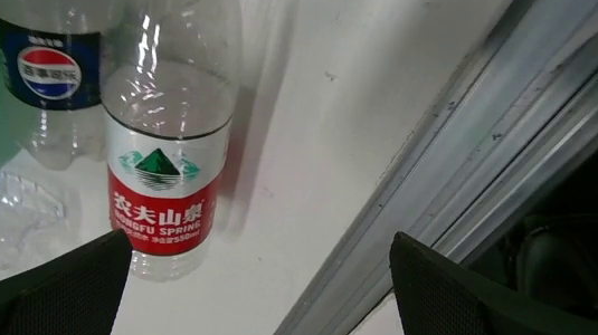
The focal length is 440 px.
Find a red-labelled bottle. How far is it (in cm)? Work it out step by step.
Pixel: (169, 96)
Edges: (104, 82), (234, 104)
Size in pixels = √((234 - 104)² + (104 - 82)²) = 132 px
Physical size ≈ 6.1 cm
Distance from the camera = focal length × physical size / size in pixels = 440 × 6.1 / 132 = 20.3 cm
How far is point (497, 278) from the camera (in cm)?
25.4
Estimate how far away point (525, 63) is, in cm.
18.4
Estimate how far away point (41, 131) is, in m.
0.227
